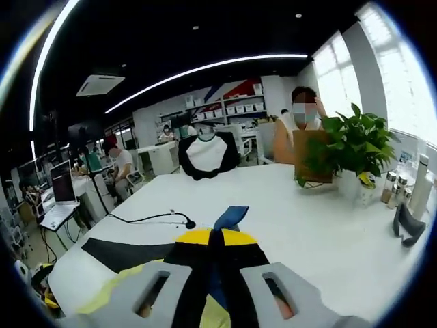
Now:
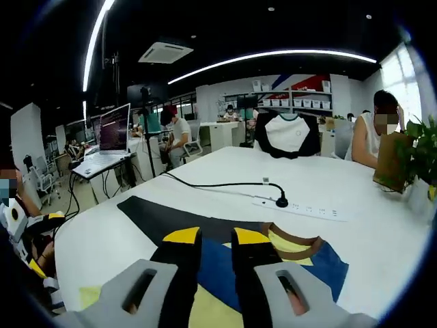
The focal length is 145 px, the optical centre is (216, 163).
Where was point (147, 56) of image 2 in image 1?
[84, 89]
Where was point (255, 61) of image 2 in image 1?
[186, 77]
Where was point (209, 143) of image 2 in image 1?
[151, 167]
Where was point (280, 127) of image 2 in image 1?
[200, 149]
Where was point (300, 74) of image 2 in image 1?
[231, 82]
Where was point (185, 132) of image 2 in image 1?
[127, 163]
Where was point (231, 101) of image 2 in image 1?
[166, 121]
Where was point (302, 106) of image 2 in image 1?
[235, 113]
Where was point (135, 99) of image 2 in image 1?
[75, 138]
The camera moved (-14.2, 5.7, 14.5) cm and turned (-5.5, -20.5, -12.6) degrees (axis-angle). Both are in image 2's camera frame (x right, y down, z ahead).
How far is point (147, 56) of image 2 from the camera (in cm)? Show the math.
In image 1: (84, 89)
Lens distortion: too large to triangulate
Estimated depth ~ 216.2 cm
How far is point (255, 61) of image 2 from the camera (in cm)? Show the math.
In image 1: (186, 77)
Lens distortion: too large to triangulate
Estimated depth ~ 377.0 cm
